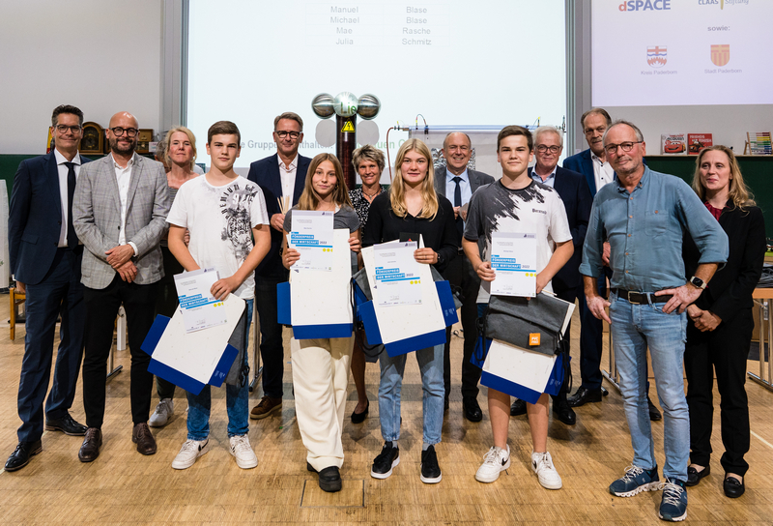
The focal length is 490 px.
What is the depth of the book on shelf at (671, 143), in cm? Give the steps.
Endpoints: (660, 144), (686, 144)
True span ≈ 31.3 cm
Apparent span = 686 - 660 = 26 px
Distance from the camera = focal length × true span / apparent span = 490 × 31.3 / 26 = 589.9 cm
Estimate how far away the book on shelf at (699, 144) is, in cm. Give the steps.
Endpoints: (687, 143), (712, 143)
True span ≈ 31.2 cm
Apparent span = 712 - 687 = 25 px
Distance from the camera = focal length × true span / apparent span = 490 × 31.2 / 25 = 611.5 cm
